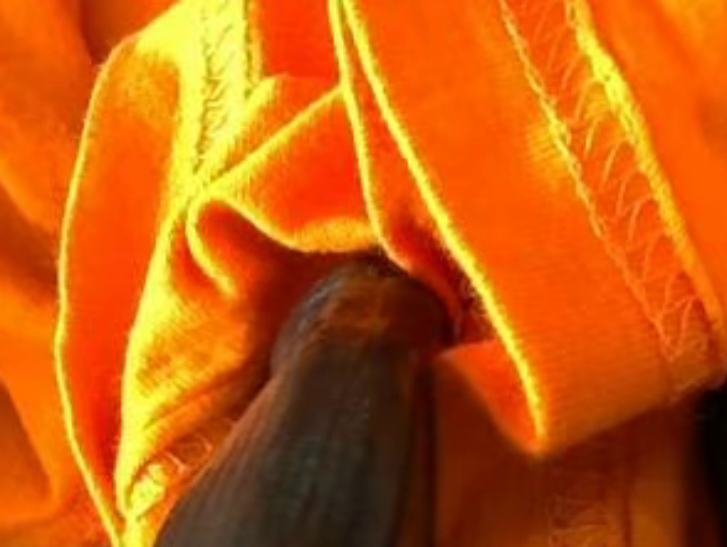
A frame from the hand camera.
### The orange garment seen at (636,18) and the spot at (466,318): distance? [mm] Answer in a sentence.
The orange garment seen at (636,18) and the spot at (466,318) are 26mm apart.

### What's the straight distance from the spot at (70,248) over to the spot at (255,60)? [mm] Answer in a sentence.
The spot at (70,248) and the spot at (255,60) sit about 36mm from each other.

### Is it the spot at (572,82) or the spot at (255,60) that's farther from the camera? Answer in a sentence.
Of the spot at (572,82) and the spot at (255,60), the more distant from the viewpoint is the spot at (255,60).

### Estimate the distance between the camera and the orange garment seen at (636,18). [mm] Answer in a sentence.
The distance between the lens and the orange garment seen at (636,18) is 71mm.

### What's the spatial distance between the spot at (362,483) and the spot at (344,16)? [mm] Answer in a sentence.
The distance of the spot at (362,483) from the spot at (344,16) is about 34mm.

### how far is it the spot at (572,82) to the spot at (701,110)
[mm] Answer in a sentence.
The spot at (701,110) lies at a distance from the spot at (572,82) of about 10mm.

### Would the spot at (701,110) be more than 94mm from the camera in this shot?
No.

